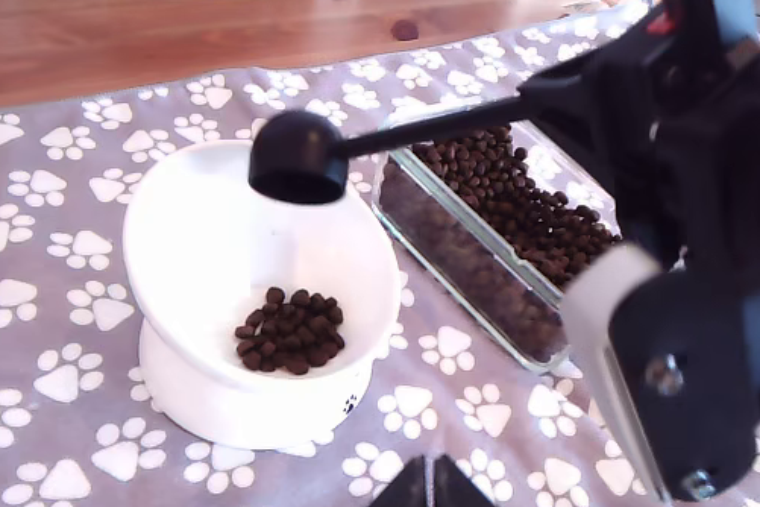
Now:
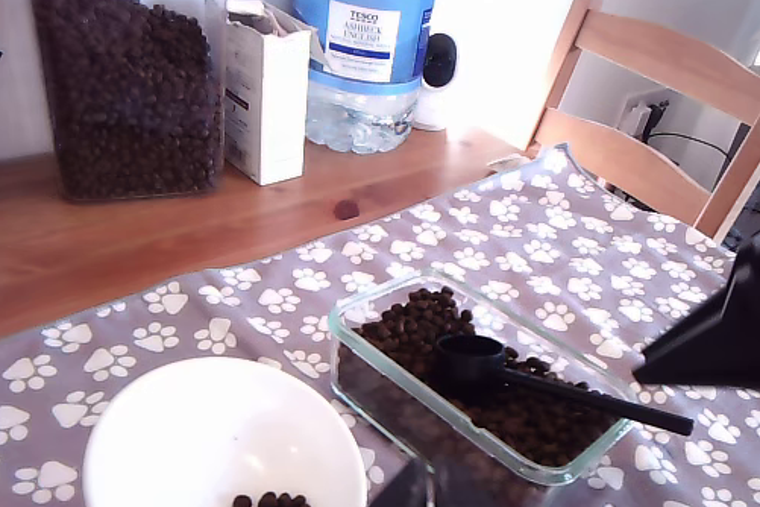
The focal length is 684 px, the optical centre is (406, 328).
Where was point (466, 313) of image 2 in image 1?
[521, 151]
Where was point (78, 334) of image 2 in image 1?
[118, 113]
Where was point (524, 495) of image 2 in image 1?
[553, 334]
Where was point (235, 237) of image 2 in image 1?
[286, 40]
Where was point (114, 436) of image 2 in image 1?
[156, 201]
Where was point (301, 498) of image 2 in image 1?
[332, 300]
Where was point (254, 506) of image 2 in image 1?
[286, 299]
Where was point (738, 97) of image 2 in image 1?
out of view
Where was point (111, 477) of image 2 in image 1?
[151, 240]
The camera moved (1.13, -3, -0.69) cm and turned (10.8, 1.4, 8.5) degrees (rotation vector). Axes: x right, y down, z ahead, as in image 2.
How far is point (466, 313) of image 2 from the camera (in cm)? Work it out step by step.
In image 1: (521, 151)
Lens distortion: small
Without the rotation = (521, 151) rotated by (-10.8, -1.4, -8.5) degrees = (483, 270)
Parallax in y = 270 - 313 = -43 px
Pixels from centre = 270 - 328 = -58 px
Depth = (focal length × move down - pixels from centre × move ahead) / parallax = (684 × (-3) - (-58) × (-0.69)) / (-43) = (-2052 - 40.02) / (-43) = -2092.02 / (-43) = 48.7 cm
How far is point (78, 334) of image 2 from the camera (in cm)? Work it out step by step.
In image 1: (118, 113)
Lens distortion: small
Without the rotation = (118, 113) rotated by (-10.8, -1.4, -8.5) degrees = (90, 291)
Parallax in y = 291 - 334 = -43 px
Pixels from centre = 291 - 328 = -37 px
Depth = (focal length × move down - pixels from centre × move ahead) / parallax = (684 × (-3) - (-37) × (-0.69)) / (-43) = (-2052 - 25.53) / (-43) = -2077.53 / (-43) = 48.3 cm
